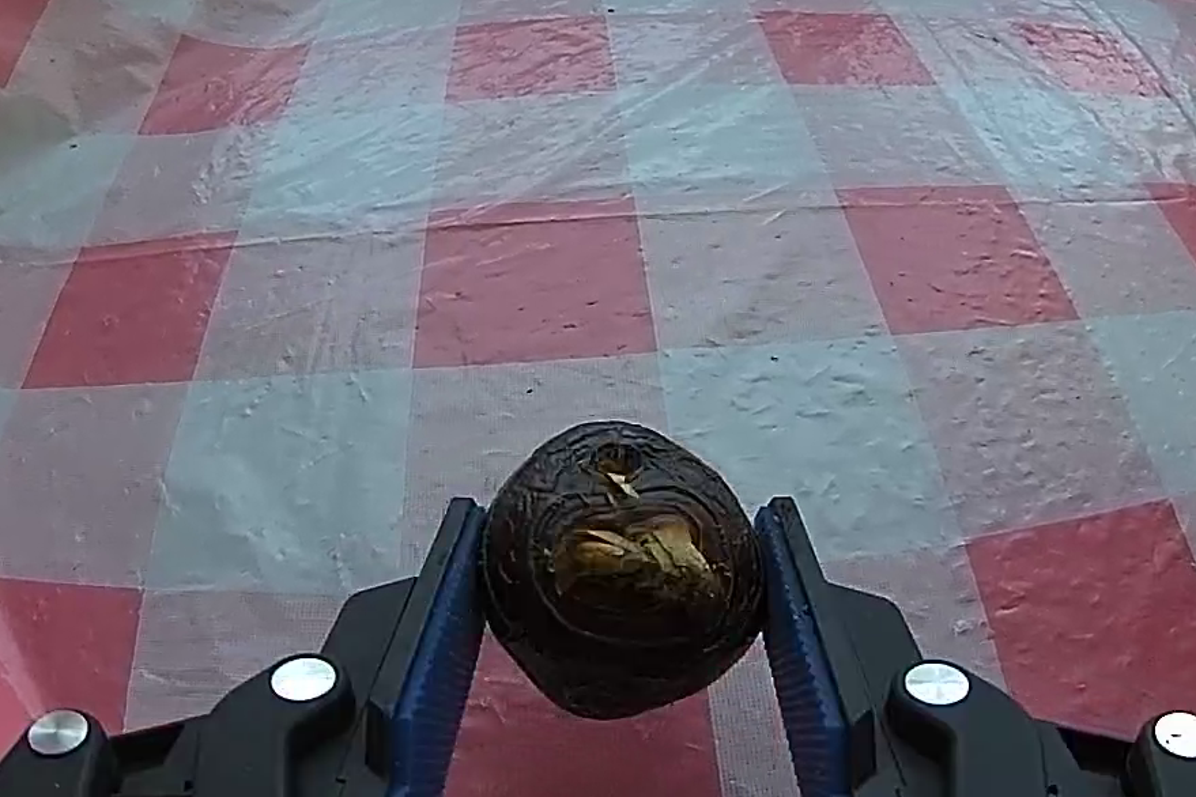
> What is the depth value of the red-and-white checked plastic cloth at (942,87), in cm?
27.3 cm
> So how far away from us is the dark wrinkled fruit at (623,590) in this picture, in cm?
10.1 cm
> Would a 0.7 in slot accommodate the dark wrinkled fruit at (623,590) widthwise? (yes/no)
no
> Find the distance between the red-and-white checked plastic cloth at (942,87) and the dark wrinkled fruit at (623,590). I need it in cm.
23.5 cm
